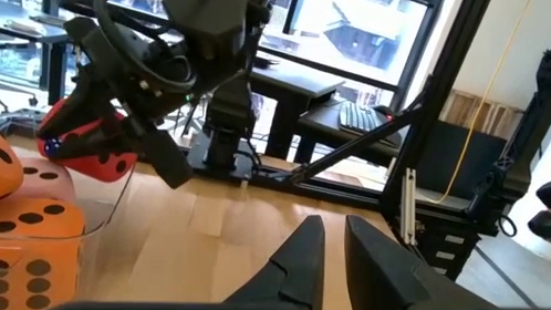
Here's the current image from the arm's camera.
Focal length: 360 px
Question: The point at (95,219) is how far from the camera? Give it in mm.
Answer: about 498 mm

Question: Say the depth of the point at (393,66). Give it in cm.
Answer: about 352 cm

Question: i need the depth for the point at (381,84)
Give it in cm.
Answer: about 355 cm

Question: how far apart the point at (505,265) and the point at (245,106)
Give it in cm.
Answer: about 296 cm

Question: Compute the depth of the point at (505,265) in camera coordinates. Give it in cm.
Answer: about 271 cm

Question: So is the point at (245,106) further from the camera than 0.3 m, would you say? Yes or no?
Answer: yes

